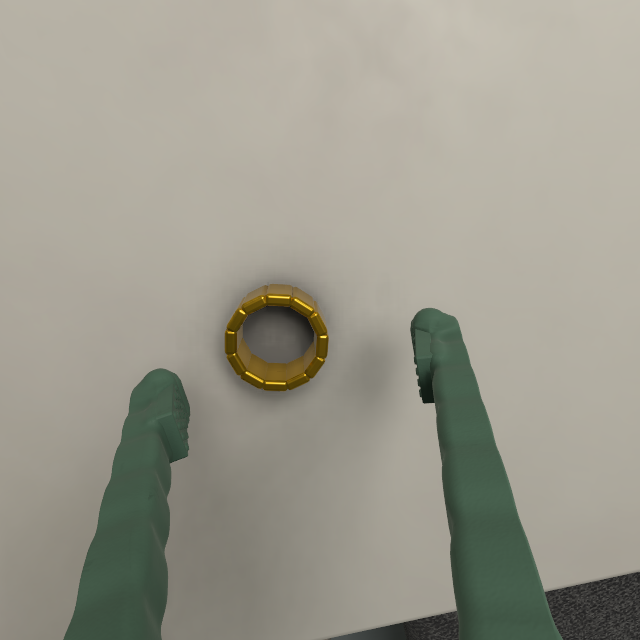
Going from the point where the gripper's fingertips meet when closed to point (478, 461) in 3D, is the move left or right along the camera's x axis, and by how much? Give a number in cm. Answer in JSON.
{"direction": "right", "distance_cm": 4.1}

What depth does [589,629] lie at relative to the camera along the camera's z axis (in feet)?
2.038

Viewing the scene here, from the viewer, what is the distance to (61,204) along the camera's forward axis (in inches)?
7.58

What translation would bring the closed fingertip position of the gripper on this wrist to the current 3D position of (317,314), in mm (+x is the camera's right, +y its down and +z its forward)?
(8, -21, 18)

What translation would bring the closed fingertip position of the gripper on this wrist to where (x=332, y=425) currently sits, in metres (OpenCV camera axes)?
(0.016, 0.043, 0.063)

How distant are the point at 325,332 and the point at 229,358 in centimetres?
4.8

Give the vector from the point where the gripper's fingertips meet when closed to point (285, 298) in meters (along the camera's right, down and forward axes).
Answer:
(-0.007, -0.029, 0.014)

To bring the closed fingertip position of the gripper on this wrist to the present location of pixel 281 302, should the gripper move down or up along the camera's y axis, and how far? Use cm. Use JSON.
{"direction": "up", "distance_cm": 2.7}

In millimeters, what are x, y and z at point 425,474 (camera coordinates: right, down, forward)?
(65, 96, 249)

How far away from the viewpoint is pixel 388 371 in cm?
22.7

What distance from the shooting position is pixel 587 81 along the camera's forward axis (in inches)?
7.45

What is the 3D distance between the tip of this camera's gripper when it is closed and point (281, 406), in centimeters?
6.7

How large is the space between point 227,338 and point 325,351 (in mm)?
47

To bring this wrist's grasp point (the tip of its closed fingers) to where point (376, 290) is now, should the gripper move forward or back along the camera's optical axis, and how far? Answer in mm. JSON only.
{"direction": "forward", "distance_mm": 41}

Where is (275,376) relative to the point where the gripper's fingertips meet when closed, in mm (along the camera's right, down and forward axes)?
(-13, 10, 31)

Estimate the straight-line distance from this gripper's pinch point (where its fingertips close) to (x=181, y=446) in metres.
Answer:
0.057

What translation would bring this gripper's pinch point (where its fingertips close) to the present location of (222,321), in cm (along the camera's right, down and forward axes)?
(-4.3, -1.8, 4.1)

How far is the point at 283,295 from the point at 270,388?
4.8 centimetres

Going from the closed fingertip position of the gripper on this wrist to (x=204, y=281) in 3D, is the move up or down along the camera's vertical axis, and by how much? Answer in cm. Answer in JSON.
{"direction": "up", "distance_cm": 3.9}

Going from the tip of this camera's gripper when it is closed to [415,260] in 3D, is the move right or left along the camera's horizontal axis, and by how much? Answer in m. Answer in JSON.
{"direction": "right", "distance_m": 0.059}
